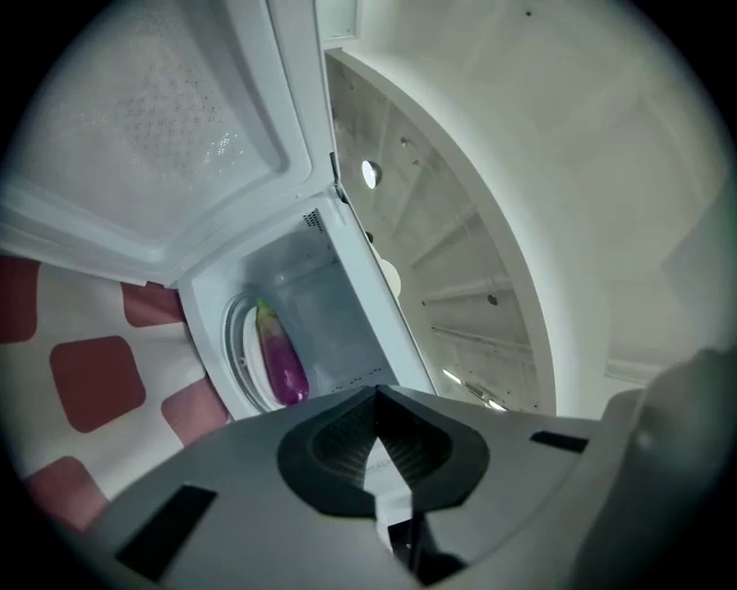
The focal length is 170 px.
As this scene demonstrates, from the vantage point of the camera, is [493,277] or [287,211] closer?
[287,211]

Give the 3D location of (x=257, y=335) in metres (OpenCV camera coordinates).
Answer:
(-0.168, 0.055, 0.228)

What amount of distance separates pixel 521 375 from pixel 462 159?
11.793 feet

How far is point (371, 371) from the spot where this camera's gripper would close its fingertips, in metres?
0.34

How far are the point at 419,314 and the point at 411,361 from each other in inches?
211.23

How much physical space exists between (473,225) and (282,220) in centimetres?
317.8

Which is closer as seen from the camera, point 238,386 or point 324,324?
point 238,386

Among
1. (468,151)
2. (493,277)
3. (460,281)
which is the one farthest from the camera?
(460,281)

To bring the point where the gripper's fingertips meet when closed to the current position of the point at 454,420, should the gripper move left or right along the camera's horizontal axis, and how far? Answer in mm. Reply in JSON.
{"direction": "right", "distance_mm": 26}

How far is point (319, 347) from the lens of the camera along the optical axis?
0.41 metres

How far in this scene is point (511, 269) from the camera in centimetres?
110.0

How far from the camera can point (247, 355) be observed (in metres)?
0.20

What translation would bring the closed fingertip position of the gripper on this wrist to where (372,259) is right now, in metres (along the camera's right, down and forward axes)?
(-0.006, -0.093, 0.063)

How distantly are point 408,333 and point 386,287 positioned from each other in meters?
0.05

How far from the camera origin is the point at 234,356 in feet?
0.58

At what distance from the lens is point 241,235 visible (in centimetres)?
15.0

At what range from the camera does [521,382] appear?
2540 millimetres

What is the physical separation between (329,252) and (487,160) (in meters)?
1.57

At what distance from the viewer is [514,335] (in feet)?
8.23

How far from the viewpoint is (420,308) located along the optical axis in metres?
5.31

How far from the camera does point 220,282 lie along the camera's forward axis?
19.8 cm

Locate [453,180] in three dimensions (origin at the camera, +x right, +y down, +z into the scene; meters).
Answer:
(1.365, -1.969, 2.401)

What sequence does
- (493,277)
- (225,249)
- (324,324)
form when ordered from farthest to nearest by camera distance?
(493,277) > (324,324) > (225,249)

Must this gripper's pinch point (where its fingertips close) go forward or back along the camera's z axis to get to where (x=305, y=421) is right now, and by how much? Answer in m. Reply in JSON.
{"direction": "back", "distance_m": 0.047}

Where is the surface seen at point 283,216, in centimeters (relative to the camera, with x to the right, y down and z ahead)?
(-9.0, -8.6, 16.0)

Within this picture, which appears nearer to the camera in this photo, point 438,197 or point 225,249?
point 225,249

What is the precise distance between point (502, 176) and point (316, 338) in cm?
169.2
